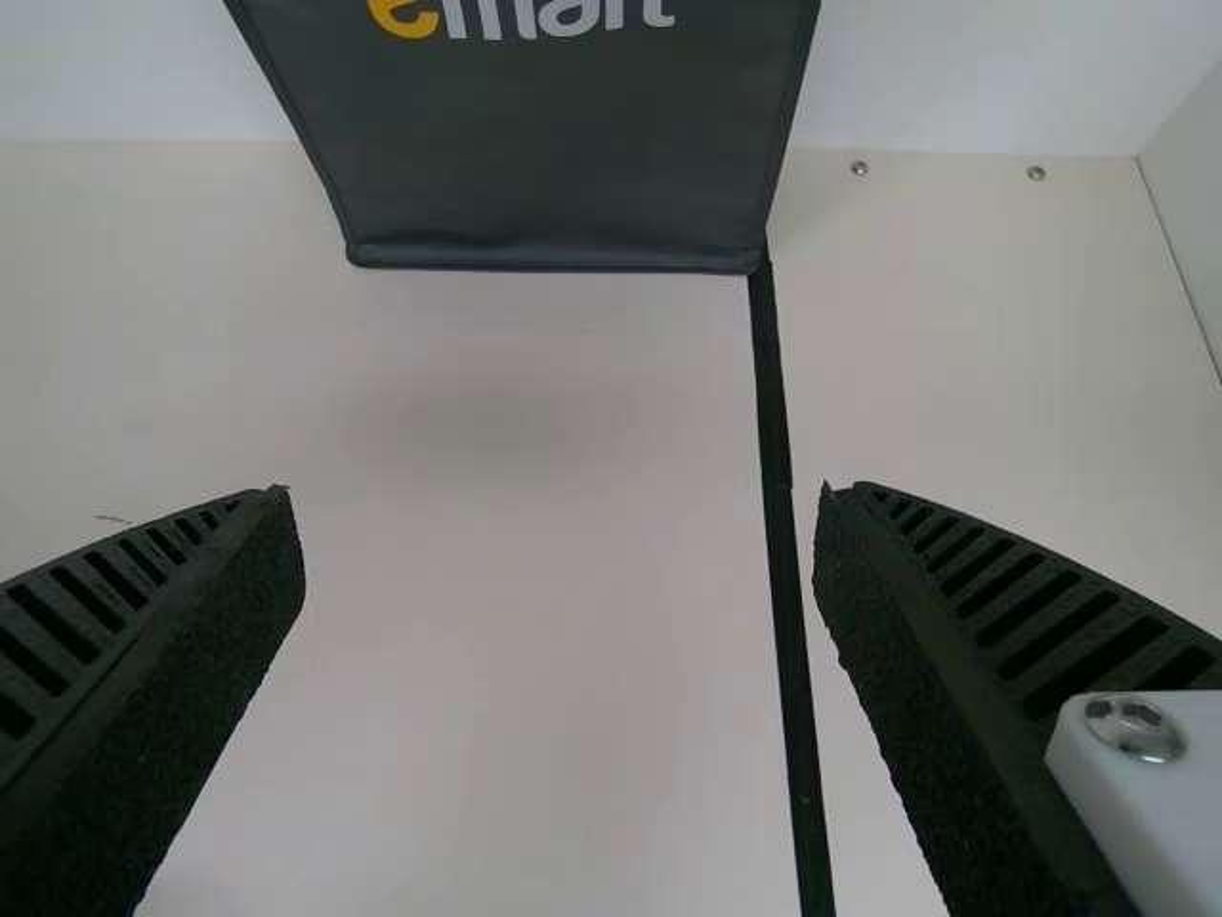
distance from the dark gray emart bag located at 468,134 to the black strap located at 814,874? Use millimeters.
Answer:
441
